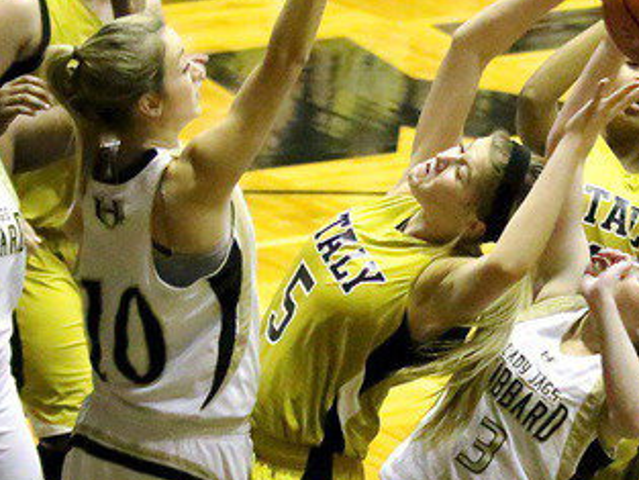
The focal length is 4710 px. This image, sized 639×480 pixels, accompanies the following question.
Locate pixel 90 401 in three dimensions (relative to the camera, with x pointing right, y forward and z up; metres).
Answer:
(-0.43, 8.88, -0.30)

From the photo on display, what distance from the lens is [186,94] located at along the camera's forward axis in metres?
8.57

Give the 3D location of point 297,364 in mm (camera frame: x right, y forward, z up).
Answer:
(-42, 8834, -234)

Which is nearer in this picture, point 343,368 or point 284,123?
point 343,368

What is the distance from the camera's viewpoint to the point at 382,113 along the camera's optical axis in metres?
20.3

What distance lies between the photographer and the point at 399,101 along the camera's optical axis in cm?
2060

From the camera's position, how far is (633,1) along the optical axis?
9.78 m

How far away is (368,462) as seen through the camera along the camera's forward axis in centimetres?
1394

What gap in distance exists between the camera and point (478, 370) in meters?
8.84

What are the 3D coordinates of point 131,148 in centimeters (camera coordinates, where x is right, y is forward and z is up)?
(-34, 855, 17)

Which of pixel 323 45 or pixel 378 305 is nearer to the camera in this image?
pixel 378 305

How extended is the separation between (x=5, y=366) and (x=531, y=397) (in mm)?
1817

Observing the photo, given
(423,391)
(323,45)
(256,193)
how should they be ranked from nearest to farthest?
1. (423,391)
2. (256,193)
3. (323,45)

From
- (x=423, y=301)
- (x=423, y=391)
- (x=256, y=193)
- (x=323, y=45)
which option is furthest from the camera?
(x=323, y=45)

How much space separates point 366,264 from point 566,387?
436 millimetres

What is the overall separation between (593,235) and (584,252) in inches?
41.3

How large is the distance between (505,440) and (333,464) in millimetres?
364

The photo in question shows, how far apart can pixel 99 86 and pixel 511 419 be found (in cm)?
102

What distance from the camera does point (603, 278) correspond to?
849cm

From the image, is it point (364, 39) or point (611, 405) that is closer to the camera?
point (611, 405)

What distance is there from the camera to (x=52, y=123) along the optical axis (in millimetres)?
10884

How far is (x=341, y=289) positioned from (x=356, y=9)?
1473cm

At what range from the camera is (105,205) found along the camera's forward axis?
28.1ft
